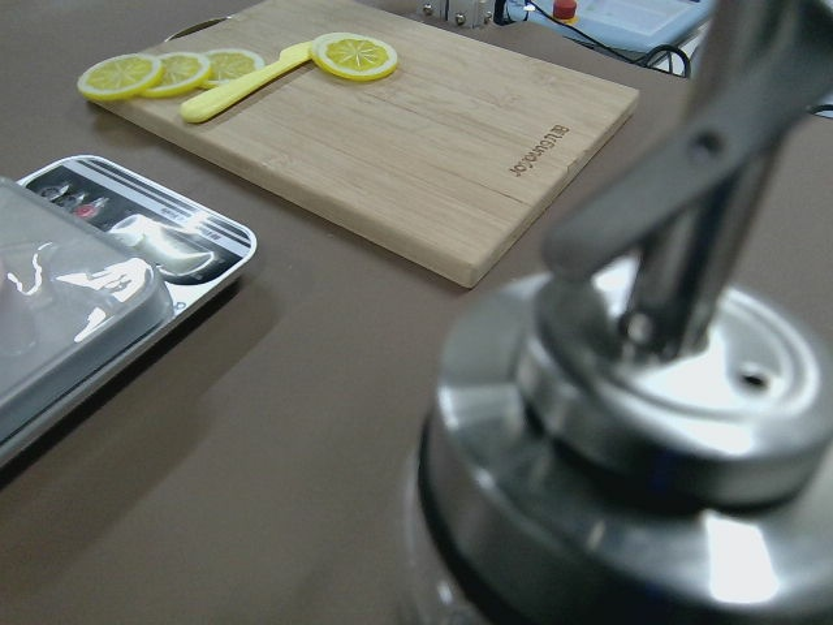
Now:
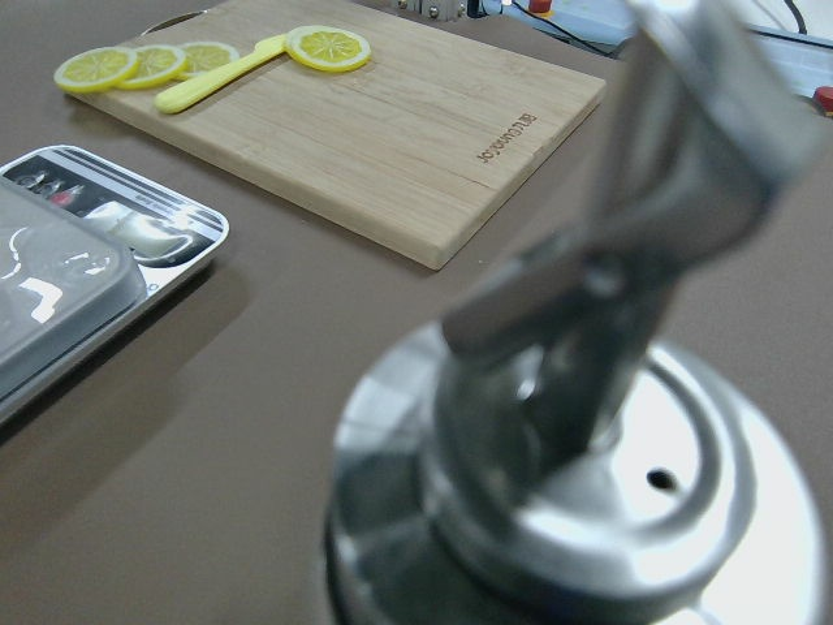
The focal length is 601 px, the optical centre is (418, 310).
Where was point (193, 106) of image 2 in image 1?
[218, 115]
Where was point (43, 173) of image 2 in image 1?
[67, 184]
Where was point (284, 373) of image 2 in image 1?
[314, 396]
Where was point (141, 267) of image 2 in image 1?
[167, 284]
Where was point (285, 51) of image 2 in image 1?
[311, 59]
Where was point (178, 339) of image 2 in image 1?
[205, 358]
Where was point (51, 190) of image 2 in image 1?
[75, 203]
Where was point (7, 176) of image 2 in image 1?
[30, 187]
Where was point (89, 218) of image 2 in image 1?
[113, 232]
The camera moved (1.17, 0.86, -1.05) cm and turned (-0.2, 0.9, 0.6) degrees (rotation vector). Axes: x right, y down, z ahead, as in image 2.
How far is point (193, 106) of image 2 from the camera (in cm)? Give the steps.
Match in image 1: (218, 115)
Lens distortion: small
With the camera's turn undone = (218, 115) rotated by (0.2, -0.9, -0.6) degrees = (205, 114)
Disparity in x = 205 − 193 = 12 px
Pixels from centre = 205 − 418 = -213 px
Depth = (focal length × move right − pixels from centre × move ahead) / disparity = (601 × 1.17 − (-213) × (-1.05)) / 12 = (703.17 − 223.65) / 12 = 479.52 / 12 = 40.0 cm
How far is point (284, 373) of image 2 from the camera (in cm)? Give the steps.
Match in image 1: (314, 396)
Lens distortion: small
With the camera's turn undone = (314, 396) rotated by (0.2, -0.9, -0.6) degrees = (305, 395)
Disparity in y = 395 − 373 = 22 px
Pixels from centre = 395 − 310 = 85 px
Depth = (focal length × move down − pixels from centre × move ahead) / disparity = (601 × 0.86 − 85 × (-1.05)) / 22 = (516.86 − (-89.25)) / 22 = 606.11 / 22 = 27.6 cm
